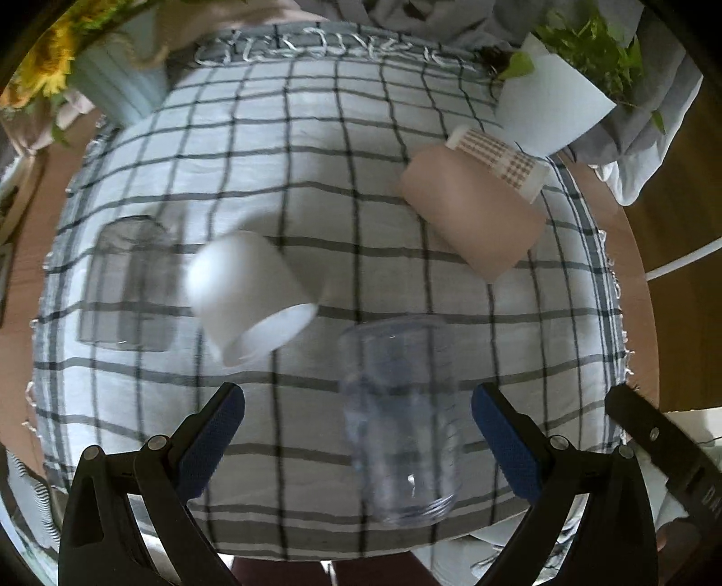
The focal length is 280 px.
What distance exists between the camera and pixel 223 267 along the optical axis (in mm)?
136

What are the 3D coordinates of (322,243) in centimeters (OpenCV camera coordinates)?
(-2.7, -4.9, 21.2)

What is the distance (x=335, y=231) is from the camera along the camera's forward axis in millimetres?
215

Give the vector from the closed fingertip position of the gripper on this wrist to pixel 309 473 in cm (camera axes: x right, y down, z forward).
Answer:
(-3.4, 8.5, 4.1)

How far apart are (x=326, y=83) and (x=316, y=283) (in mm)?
270

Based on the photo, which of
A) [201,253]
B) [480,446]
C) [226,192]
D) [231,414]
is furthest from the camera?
[226,192]

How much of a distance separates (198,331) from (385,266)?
153 mm

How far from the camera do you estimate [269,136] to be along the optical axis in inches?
9.14

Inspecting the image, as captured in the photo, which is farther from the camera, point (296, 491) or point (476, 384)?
point (476, 384)

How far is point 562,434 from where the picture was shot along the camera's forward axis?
0.662 feet

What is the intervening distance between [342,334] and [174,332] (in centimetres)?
13.1

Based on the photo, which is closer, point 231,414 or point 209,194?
point 231,414

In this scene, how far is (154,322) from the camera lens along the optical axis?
17.9 cm

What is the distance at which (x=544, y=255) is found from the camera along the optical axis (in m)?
0.245

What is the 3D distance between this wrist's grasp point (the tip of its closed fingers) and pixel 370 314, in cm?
8.0

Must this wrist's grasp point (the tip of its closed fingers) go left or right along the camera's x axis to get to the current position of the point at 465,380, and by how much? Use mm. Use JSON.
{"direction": "right", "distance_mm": 85}

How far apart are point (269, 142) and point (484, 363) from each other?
11.23 inches

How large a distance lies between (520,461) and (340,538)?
0.175 metres

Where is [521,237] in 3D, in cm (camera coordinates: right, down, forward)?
(11.2, -4.7, 16.2)

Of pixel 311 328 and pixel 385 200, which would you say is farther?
pixel 385 200

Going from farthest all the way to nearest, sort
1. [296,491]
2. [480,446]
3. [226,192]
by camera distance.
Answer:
1. [226,192]
2. [480,446]
3. [296,491]

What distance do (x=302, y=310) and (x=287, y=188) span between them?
12.3cm

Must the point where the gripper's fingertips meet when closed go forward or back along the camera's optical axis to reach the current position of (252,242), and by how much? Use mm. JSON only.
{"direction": "forward", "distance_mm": 21}

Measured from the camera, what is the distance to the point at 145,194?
0.200m

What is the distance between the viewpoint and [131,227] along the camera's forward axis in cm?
15.1

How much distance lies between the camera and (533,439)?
0.219ft

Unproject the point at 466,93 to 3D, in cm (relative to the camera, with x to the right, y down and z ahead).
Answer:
(16.2, -31.7, 30.0)
